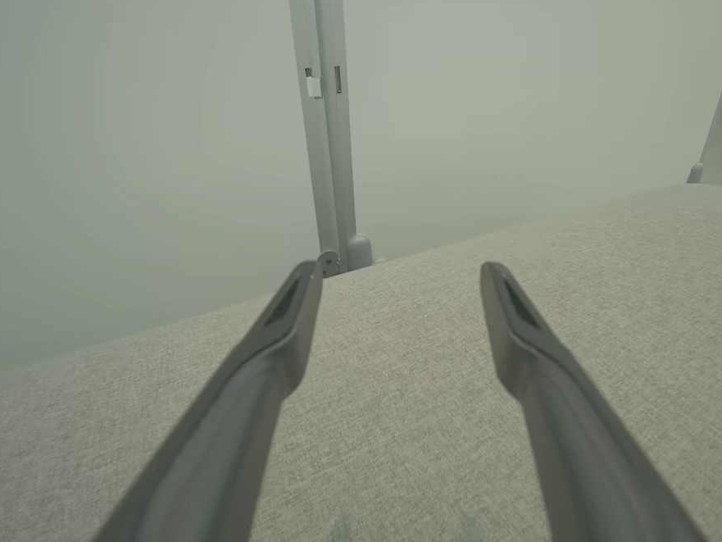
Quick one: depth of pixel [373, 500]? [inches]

6.4 in

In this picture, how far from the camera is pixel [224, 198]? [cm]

54.1 cm

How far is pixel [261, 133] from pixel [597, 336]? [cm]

45.3 cm

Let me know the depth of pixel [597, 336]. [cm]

23.2 cm

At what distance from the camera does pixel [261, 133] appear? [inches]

20.5 in

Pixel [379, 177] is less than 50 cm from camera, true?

No

